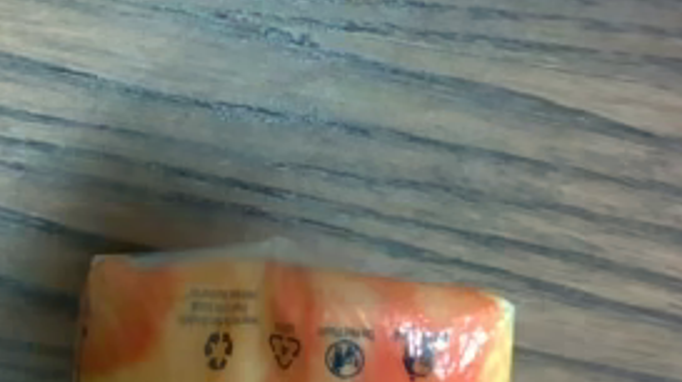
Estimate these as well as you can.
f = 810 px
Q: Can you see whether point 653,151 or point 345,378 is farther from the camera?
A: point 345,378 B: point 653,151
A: B
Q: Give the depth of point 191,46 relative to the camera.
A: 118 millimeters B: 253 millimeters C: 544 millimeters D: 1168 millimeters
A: A
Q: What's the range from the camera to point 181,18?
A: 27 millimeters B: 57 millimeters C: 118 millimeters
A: C
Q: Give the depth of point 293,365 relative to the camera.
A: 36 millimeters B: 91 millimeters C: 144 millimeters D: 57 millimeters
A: B
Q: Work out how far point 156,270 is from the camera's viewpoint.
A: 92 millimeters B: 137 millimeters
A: A
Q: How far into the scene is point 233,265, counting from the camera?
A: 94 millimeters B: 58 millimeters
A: A
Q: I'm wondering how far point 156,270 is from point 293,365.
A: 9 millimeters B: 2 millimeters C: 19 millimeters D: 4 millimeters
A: C
